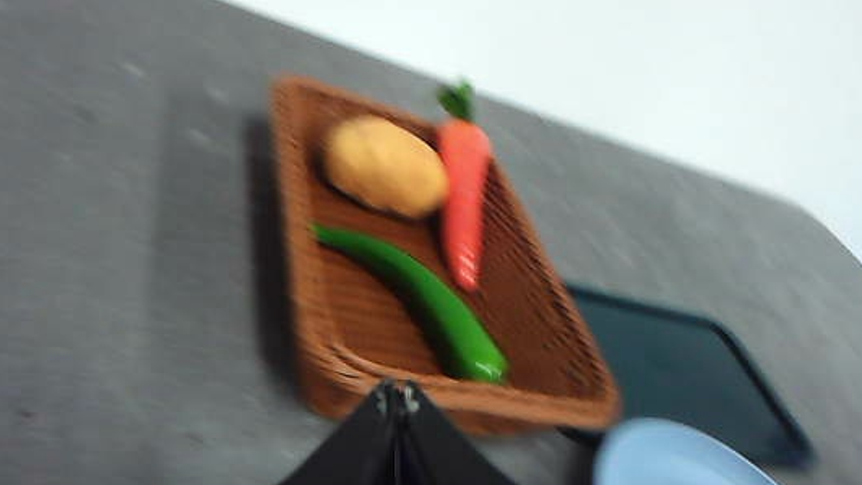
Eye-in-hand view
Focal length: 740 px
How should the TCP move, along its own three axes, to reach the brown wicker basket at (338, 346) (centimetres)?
left: 2.7; down: 8.3; forward: 19.2
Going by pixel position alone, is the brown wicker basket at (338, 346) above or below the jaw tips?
above
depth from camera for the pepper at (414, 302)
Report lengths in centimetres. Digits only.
45.5
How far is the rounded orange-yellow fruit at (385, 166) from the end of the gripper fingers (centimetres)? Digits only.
39.1
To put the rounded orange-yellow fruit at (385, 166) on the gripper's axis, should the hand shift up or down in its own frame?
down
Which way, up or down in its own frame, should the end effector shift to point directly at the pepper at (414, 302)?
down
